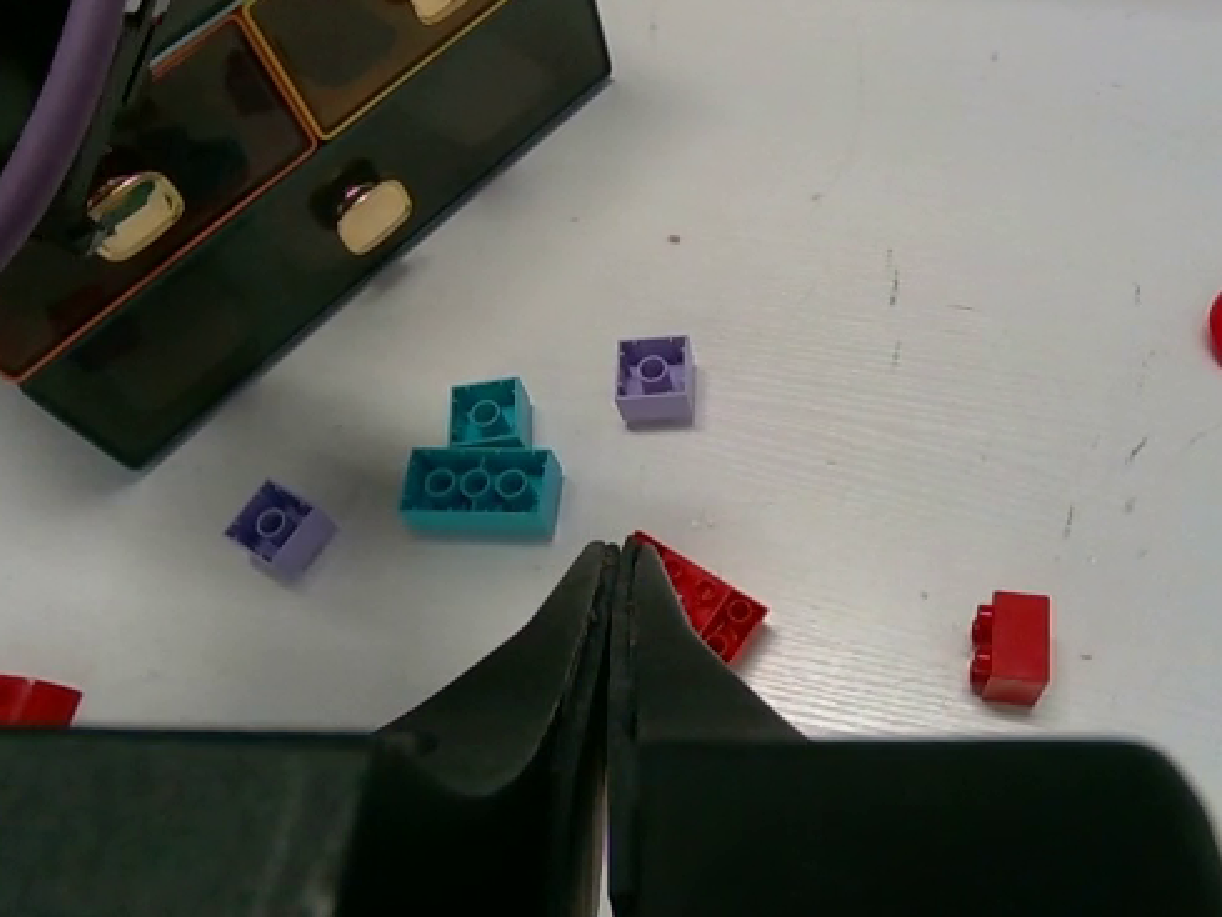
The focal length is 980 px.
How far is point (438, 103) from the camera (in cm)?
47.2
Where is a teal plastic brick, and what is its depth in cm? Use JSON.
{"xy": [458, 493], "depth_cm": 42.2}
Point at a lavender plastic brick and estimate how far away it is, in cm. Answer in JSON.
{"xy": [653, 363], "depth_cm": 43.3}
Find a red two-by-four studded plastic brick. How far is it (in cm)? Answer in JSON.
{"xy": [720, 613], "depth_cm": 37.2}
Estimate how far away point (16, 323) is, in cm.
38.5
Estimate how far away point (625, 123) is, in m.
0.53
